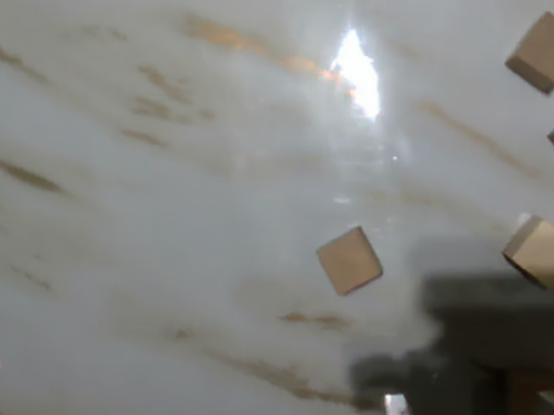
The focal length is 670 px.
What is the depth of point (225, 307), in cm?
43.0
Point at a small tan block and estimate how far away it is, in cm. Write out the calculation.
Pixel: (347, 257)
Edge pixels: (336, 237), (362, 285)
Apparent size = √((362 - 336)² + (285 - 237)²) = 55 px
Real size ≈ 3.3 cm
Distance from the camera = focal length × real size / apparent size = 670 × 3.3 / 55 = 40.2 cm
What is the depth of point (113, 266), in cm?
42.9
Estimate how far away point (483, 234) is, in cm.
42.0
